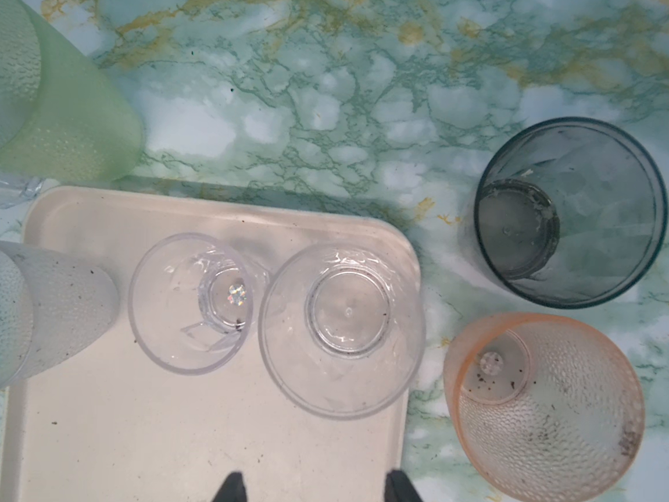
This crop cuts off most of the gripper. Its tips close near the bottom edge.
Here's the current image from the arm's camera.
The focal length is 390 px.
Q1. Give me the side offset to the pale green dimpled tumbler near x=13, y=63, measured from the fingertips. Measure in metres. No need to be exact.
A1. About 0.13m left.

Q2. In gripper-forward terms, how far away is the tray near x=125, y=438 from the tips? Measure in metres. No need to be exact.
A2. 0.13m along the approach axis.

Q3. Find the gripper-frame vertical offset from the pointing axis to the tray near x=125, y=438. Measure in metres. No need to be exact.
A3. Move the gripper 0.13m down.

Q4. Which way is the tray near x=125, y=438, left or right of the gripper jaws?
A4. The answer is left.

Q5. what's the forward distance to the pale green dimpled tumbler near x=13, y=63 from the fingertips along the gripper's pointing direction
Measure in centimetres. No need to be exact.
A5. 14cm ahead.

